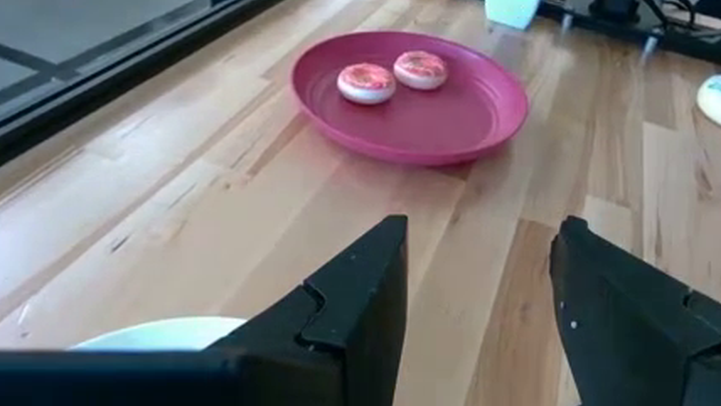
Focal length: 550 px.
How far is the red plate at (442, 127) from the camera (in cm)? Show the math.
Real size ≈ 19.6 cm
Edges: (294, 87), (527, 110)
Size in the image = √((527 − 294)² + (110 − 87)²) = 234 px
Depth = focal length × real size / size in the image = 550 × 19.6 / 234 = 46.1 cm
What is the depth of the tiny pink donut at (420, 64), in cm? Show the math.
Real size ≈ 4.6 cm
Edges: (395, 70), (445, 70)
Size in the image = 445 − 395 = 50 px
Depth = focal length × real size / size in the image = 550 × 4.6 / 50 = 50.6 cm
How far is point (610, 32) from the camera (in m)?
0.691
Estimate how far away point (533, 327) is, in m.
0.308
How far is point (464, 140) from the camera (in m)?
0.444
